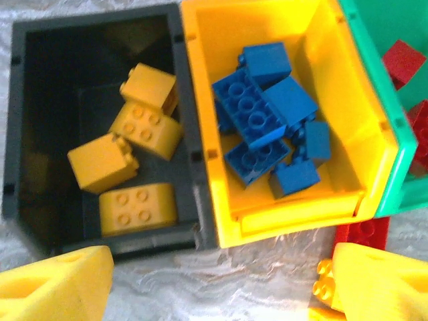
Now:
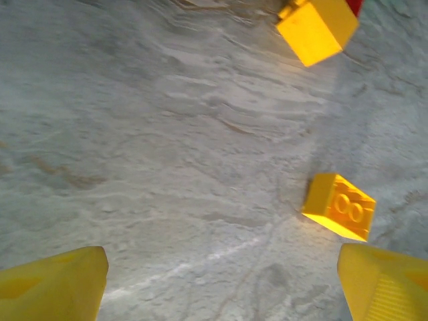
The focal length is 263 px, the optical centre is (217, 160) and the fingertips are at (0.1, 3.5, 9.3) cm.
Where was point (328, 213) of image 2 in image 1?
out of view
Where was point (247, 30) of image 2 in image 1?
[263, 284]
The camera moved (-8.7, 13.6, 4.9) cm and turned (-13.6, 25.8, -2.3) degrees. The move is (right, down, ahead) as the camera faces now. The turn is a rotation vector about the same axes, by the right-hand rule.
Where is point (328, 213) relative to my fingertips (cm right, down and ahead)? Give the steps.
In image 1: out of view, so can't triangulate
Estimated depth ≈ 17.1 cm
Right of the camera = (x - centre x) · depth / focal length = (328 - 217) · 17.1 / 263 = 7.2 cm
Down from the camera = (y - centre y) · depth / focal length = (213 - 160) · 17.1 / 263 = 3.4 cm
Offset = (right, down, depth) - fingertips = (7.2, 3.4, 17.1) - (0.1, 3.5, 9.3) = (7.1, -0.1, 7.8) cm
Is that point where the fingertips would close? no
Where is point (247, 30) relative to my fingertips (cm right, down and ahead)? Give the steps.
In image 1: (263, 284)
Lens distortion: small
Without the rotation = (263, 284) rotated by (13.6, -25.8, 2.3) degrees = (139, 215)
Parallax in y = 215 - 30 = 185 px
Pixels from centre = 215 - 160 = 55 px
Depth = (focal length · move down - pixels from centre · move ahead) / parallax = (263 · 13.6 - 55 · 4.9) / 185 = (3576.8 - 269.5) / 185 = 3307.3 / 185 = 17.9 cm
Right of the camera = (x - centre x) · depth / focal length = (247 - 217) · 17.9 / 263 = 2.0 cm
Down from the camera = (y - centre y) · depth / focal length = (30 - 160) · 17.9 / 263 = -8.8 cm
Offset = (right, down, depth) - fingertips = (2.0, -8.8, 17.9) - (0.1, 3.5, 9.3) = (1.9, -12.3, 8.6) cm
Is that point where the fingertips would close? no
